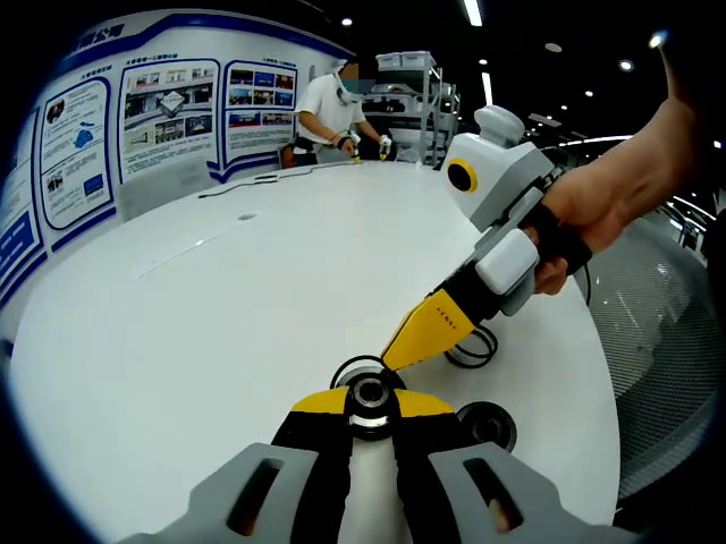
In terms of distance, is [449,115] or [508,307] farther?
[449,115]

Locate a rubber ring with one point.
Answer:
(342, 370)

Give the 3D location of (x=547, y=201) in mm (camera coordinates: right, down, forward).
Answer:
(113, -49, 115)

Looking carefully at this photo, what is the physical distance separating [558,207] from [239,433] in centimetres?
24.2

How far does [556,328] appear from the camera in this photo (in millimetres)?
192

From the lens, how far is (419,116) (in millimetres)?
1934

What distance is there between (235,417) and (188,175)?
109.4 cm

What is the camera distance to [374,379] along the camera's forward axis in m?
0.133

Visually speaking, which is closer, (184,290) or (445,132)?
(184,290)

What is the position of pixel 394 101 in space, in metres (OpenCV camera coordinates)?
(0.279, -1.857, 2.015)

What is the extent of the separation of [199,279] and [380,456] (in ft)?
0.887

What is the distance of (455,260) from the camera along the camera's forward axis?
0.306 m

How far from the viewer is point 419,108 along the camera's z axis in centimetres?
205.7

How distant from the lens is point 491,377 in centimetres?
15.0

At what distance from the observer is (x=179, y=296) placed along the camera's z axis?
21.2 centimetres

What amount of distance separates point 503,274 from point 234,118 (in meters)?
2.542

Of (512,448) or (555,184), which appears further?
(555,184)

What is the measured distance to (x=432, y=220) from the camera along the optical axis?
1.459 ft
